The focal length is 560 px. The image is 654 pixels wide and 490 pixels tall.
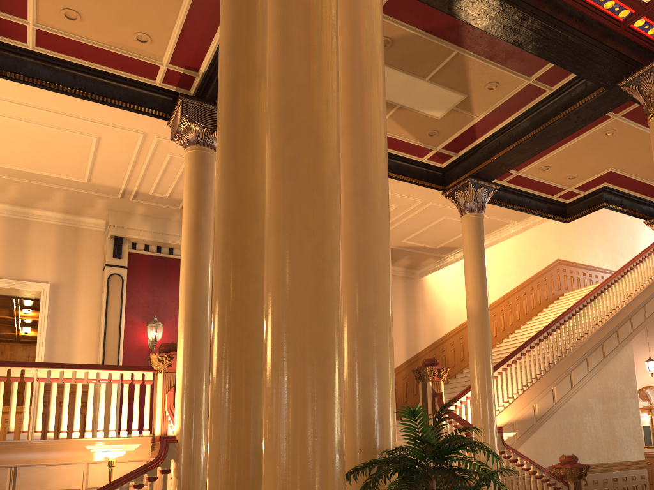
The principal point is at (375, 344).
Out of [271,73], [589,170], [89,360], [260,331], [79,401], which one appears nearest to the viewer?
[271,73]

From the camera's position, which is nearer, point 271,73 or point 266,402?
point 266,402

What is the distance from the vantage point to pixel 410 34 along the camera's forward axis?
19.4 feet

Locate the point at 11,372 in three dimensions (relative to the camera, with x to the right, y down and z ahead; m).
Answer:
(-4.05, 0.33, 6.27)

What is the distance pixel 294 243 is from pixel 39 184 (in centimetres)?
871

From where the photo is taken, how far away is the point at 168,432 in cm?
687

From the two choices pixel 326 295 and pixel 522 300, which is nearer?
pixel 326 295

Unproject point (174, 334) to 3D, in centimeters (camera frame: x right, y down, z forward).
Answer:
(-381, -19, 1079)

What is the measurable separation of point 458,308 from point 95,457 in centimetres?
1045

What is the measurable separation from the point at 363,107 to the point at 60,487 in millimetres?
5407

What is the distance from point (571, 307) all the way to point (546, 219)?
6.44 feet

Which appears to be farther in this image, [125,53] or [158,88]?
[158,88]

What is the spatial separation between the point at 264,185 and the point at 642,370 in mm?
17144

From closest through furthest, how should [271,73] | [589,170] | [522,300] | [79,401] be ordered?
[271,73], [79,401], [589,170], [522,300]

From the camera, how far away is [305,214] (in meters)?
2.39

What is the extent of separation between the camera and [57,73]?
615 cm

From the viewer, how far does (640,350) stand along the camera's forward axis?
17.6 meters

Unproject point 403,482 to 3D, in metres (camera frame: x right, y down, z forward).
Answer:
(0.16, 0.65, 2.61)

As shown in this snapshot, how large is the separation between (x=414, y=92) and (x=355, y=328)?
15.2 feet

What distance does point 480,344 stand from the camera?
27.2 ft

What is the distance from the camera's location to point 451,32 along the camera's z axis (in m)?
5.92

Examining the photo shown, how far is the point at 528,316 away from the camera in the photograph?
16.4 meters

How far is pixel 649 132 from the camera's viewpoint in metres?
7.98
